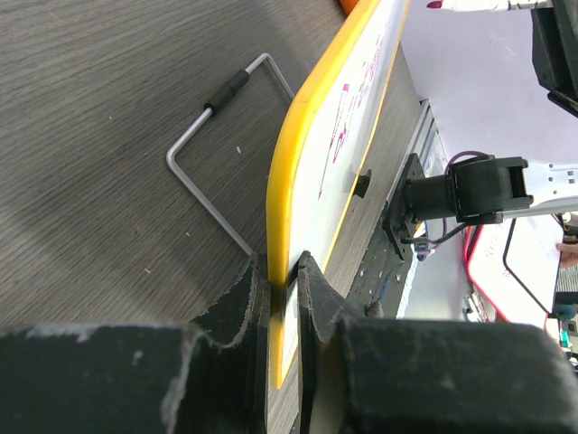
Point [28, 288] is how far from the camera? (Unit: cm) 15.1 centimetres.
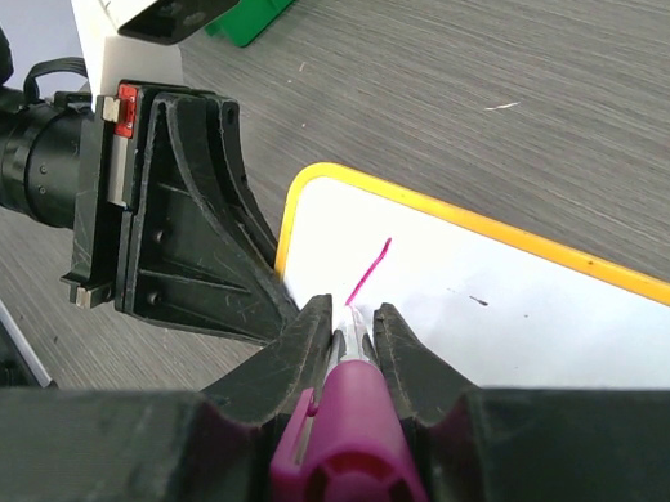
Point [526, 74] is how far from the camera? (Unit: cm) 35.7 centimetres.
